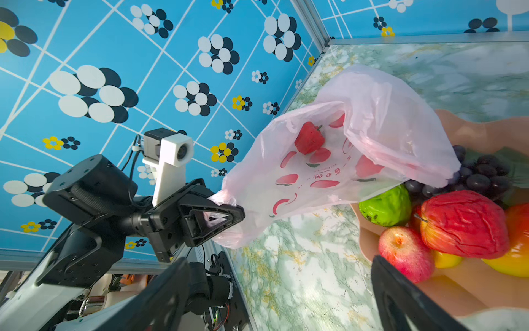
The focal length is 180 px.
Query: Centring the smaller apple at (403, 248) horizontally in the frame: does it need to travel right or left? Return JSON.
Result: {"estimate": "left"}
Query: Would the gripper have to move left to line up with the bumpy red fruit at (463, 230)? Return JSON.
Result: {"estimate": false}
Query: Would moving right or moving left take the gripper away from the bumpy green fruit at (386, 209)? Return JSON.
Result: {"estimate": "left"}
